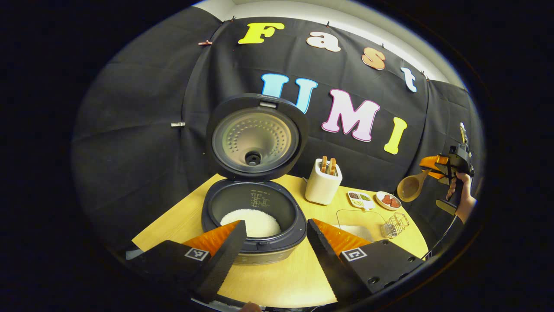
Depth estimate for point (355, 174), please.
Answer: ~81.2 centimeters
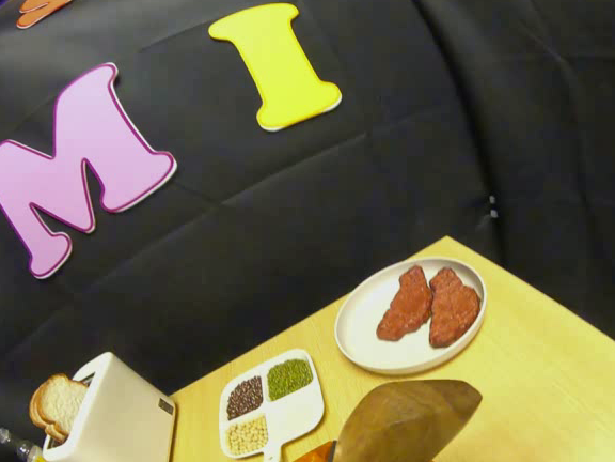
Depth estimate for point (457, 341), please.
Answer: ~31.2 centimeters
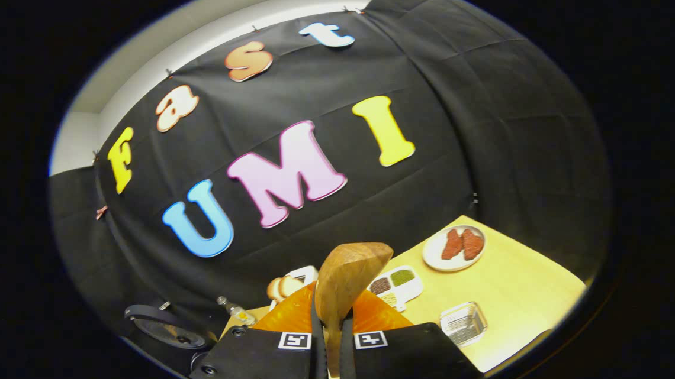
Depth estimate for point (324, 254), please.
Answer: ~69.8 centimeters
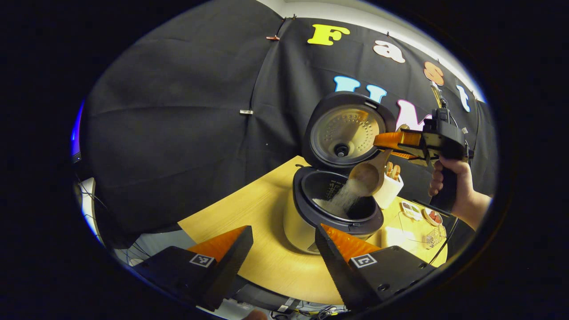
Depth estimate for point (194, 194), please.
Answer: ~71.7 centimeters
